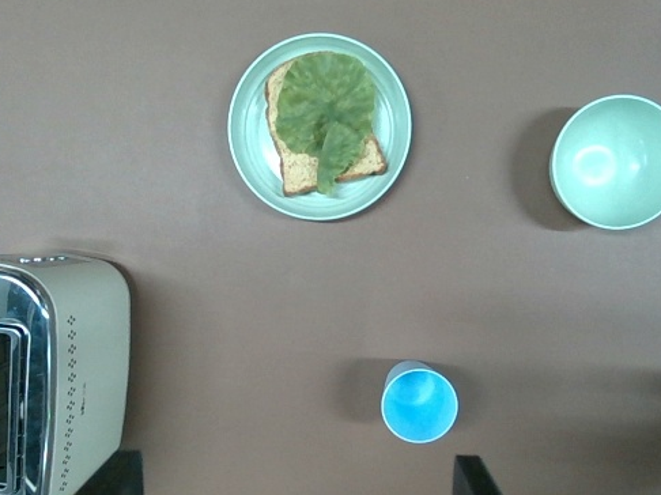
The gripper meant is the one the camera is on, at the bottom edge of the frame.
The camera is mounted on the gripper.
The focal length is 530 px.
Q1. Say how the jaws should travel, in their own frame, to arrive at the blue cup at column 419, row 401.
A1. 4.2 inches to the right, then 4.1 inches down, then 16.4 inches forward

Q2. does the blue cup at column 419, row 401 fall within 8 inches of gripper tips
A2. no

